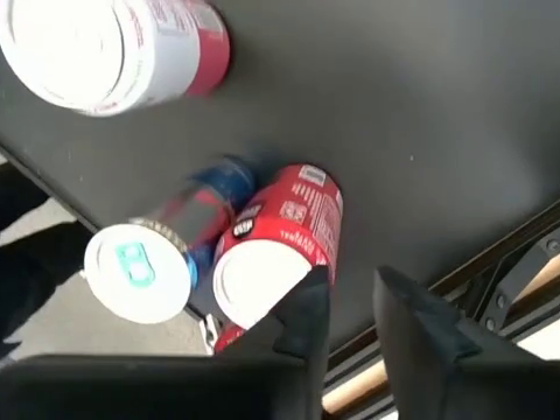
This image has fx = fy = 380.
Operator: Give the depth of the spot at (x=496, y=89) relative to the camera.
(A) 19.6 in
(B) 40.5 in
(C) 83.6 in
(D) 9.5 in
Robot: (D) 9.5 in
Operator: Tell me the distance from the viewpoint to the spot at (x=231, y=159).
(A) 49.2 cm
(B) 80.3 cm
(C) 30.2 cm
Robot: (C) 30.2 cm
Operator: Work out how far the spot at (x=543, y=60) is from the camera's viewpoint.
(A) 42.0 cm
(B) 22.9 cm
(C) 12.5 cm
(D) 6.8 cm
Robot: (B) 22.9 cm
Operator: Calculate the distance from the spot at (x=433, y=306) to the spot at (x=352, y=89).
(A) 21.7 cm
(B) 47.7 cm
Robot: (A) 21.7 cm
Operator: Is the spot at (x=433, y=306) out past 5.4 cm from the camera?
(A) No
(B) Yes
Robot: (B) Yes
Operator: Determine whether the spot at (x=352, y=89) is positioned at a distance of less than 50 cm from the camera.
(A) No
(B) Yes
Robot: (B) Yes
